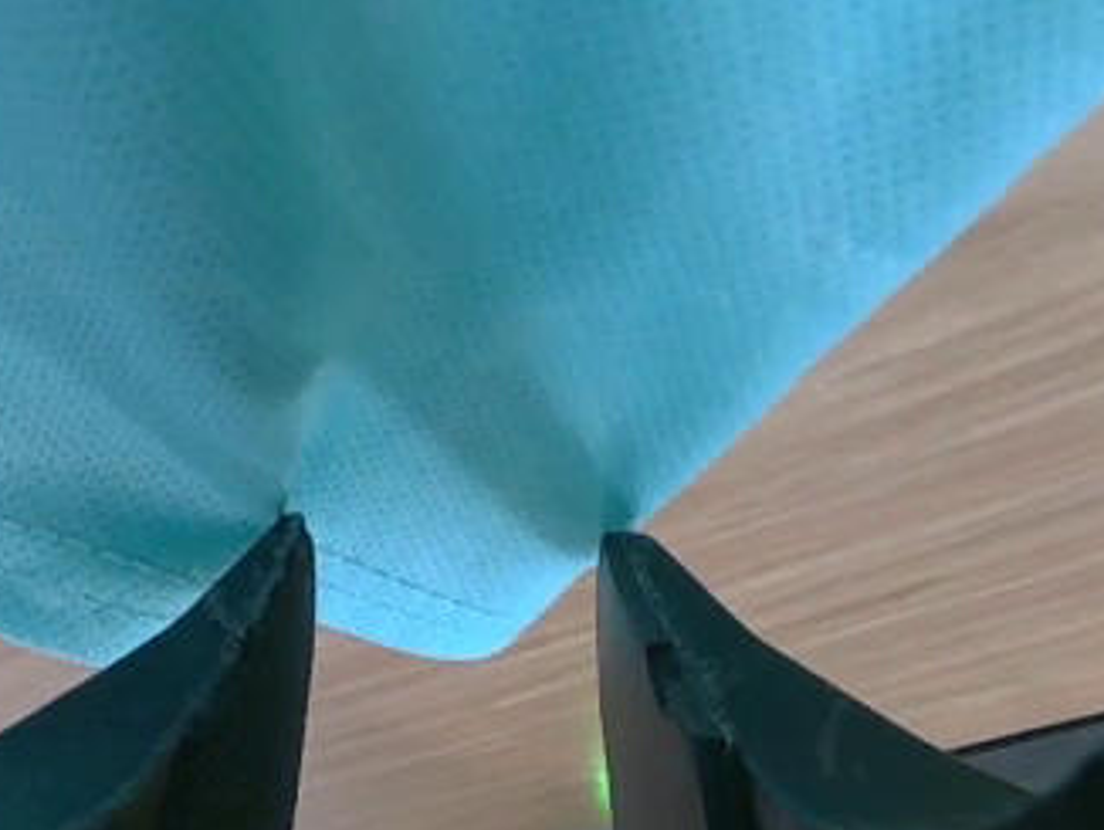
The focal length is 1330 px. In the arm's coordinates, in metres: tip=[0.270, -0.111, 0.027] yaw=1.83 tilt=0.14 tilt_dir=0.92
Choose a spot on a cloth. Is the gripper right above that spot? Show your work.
Cloth: pixel (79, 69)
Where the gripper would land: (459, 483)
Gap right in the picture ≈ -0.030 m
Gap up in the picture ≈ 0.060 m
Picture right, in the arm's axes = (cos(yaw), sin(yaw)) = (cos(1.83), sin(1.83)) = (-0.256, 0.967)
Picture up, in the arm's axes = (-sin(yaw), cos(yaw)) = (-0.967, -0.256)
Move = gap right × picture right + gap up × picture up = -0.030 × (-0.256, 0.967) + 0.060 × (-0.967, -0.256) = (-0.050, -0.044) m
Target = tip + move = (0.270, -0.111) + (-0.050, -0.044) = (0.220, -0.155) m
Length of the move = √((-0.050)² + (-0.044)²) = 0.067 m
Lined up (within 0.02 m)? 0.067 ≥ 0.02, so no
